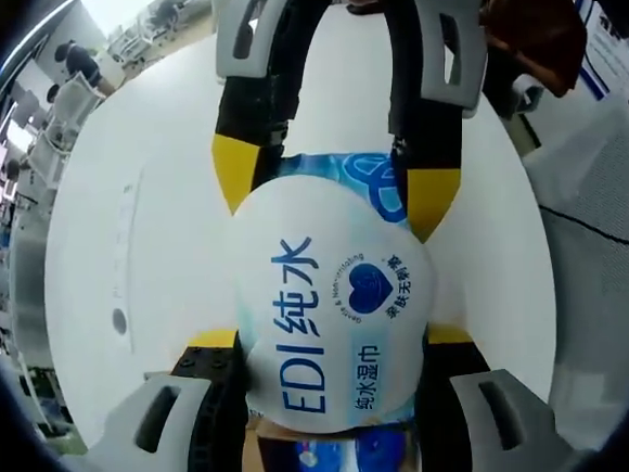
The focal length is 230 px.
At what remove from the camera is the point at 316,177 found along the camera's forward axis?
0.256 ft

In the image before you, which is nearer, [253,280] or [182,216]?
[253,280]

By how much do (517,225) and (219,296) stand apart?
34.5 centimetres

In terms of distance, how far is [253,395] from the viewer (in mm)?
77

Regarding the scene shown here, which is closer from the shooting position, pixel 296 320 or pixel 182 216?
pixel 296 320

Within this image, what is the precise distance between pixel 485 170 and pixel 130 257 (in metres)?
0.48

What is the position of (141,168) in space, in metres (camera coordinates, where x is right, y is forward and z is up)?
(-0.291, 0.292, 0.108)

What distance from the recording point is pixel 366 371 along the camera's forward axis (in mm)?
70

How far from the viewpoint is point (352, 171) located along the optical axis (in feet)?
0.28

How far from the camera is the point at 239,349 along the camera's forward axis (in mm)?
83

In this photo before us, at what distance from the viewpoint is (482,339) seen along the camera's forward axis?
0.560ft

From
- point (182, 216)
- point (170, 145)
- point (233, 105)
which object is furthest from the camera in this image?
point (170, 145)

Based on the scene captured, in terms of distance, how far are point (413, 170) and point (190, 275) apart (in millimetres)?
247

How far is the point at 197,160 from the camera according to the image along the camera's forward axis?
270 millimetres

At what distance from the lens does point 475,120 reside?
0.23m

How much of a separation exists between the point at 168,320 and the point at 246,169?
24.4 centimetres

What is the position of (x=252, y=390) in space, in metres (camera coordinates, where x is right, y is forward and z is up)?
(-0.026, 0.077, -0.064)

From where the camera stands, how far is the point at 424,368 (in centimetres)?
6.9

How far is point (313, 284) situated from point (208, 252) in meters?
0.20

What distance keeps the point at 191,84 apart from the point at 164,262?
34.4 centimetres

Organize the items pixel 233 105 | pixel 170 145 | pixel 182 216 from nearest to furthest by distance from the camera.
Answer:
pixel 233 105
pixel 182 216
pixel 170 145

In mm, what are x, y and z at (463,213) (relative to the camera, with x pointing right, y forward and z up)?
(156, 205, 23)
